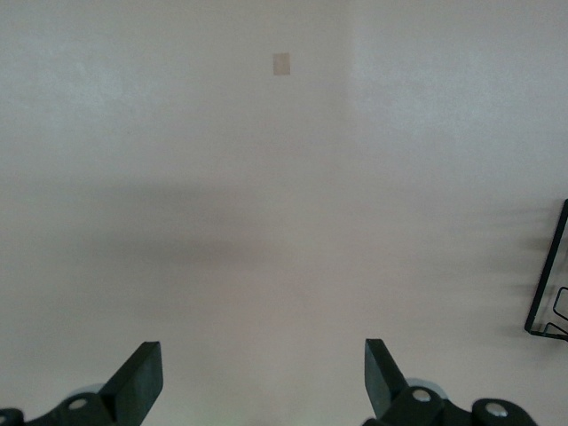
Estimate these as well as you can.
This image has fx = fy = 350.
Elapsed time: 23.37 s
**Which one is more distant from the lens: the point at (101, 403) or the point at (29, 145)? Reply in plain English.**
Looking at the point at (101, 403) and the point at (29, 145), the one further back is the point at (29, 145).

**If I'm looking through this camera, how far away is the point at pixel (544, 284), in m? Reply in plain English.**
The depth of the point at pixel (544, 284) is 0.545m.

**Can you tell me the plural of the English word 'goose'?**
Geese

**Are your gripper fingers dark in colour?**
Yes, they are.

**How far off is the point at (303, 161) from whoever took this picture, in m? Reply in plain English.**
The point at (303, 161) appears at a camera distance of 0.520m.

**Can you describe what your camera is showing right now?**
I see a mostly bare, pale, slightly glossy surface with my two dark gripper fingers at the bottom, a small beige square near the top and part of a black-framed object at the right edge.

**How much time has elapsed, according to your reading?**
23.37 s

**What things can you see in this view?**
Two black gripper fingers, a pale surface, a small beige square and part of a black-framed object.

